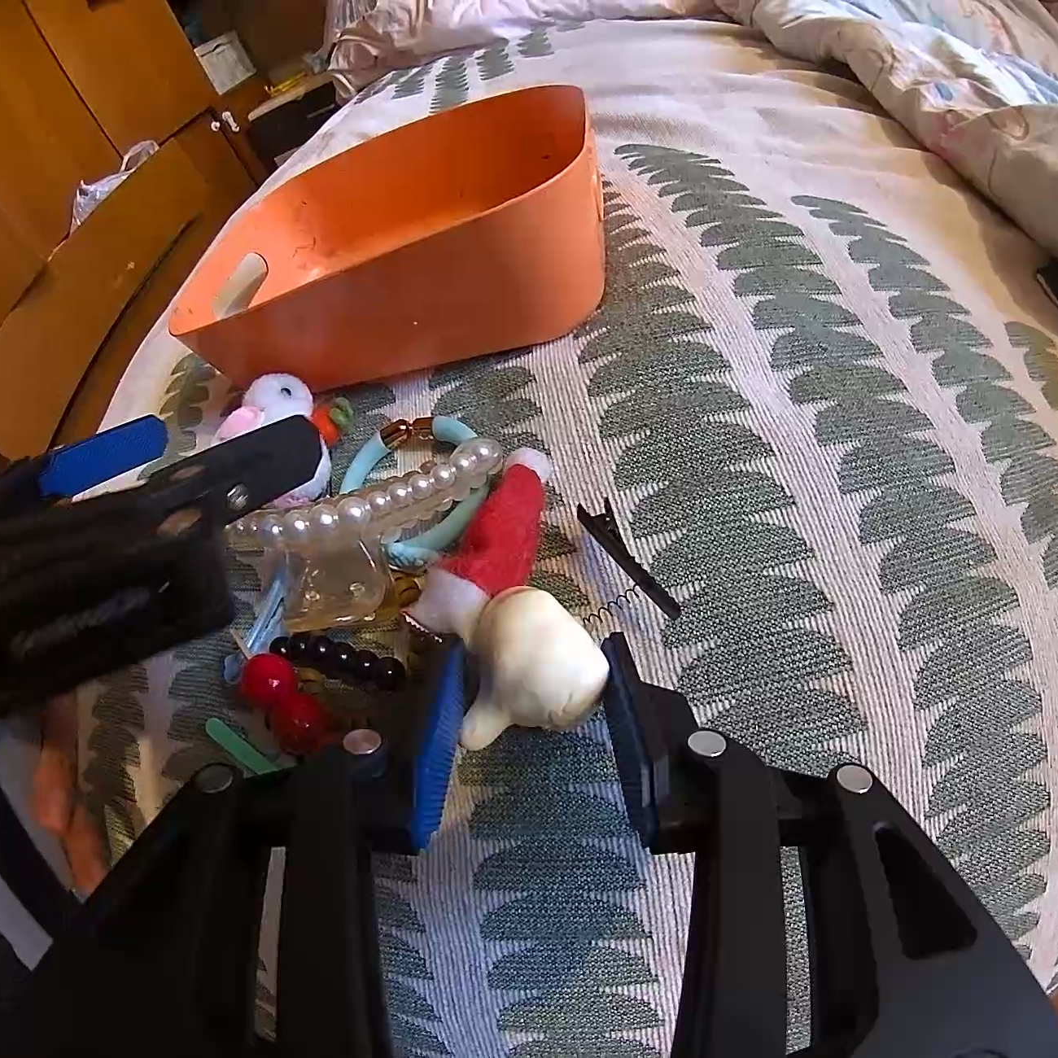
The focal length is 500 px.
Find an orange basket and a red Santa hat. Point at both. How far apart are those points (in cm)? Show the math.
Orange basket: pixel (452, 237), depth ~ 12.9 cm
Red Santa hat: pixel (493, 556), depth ~ 12.7 cm
Difference in the image plane ~ 9.2 cm
Depth difference = 12.9 - 12.7 = 0.2 cm
Distance = sqrt(difference in the image plane**2 + depth difference**2) = sqrt(9.2**2 + 0.2**2) = 9.2 cm
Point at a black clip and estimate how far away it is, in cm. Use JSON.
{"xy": [602, 526], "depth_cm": 14.0}
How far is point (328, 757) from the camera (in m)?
0.07
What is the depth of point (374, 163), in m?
0.22
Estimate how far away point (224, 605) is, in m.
0.07
